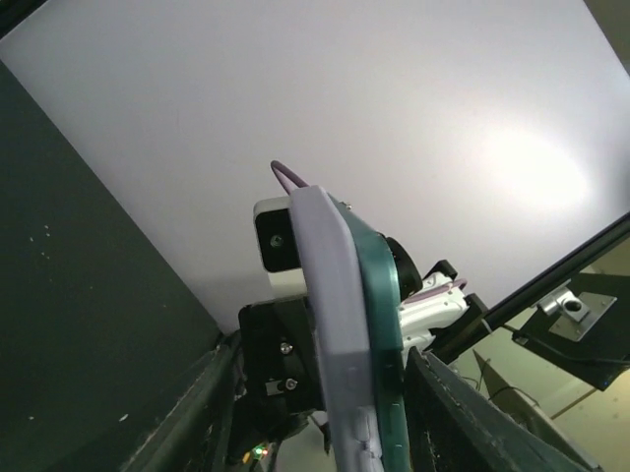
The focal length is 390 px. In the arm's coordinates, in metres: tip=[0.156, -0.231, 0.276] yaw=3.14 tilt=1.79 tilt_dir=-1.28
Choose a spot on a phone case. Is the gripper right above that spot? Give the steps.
Phone case: at (330, 324)
Going straight down, the gripper lands at: (318, 372)
Offset right in the image: about -0.009 m, after correcting for the viewing angle (in raw pixels, the point is right of the landing spot)
Offset up in the image: about -0.006 m, after correcting for the viewing angle (in raw pixels, the point is above the landing spot)
Image right, in the arm's axes = (cos(yaw), sin(yaw)) = (cos(3.14), sin(3.14)) = (-1.000, 0.002)
Image up, in the arm's axes = (-sin(yaw), cos(yaw)) = (-0.002, -1.000)
Move = offset right * image right + offset up * image up = -0.009 * (-1.000, 0.002) + (-0.006) * (-0.002, -1.000) = (0.009, 0.006) m
New position = tip + move = (0.156, -0.231) + (0.009, 0.006) = (0.165, -0.225) m
Length of the move = sqrt(0.009^2 + 0.006^2) = 0.011 m
Lined up (within 0.02 m)? 0.011 < 0.02, so yes
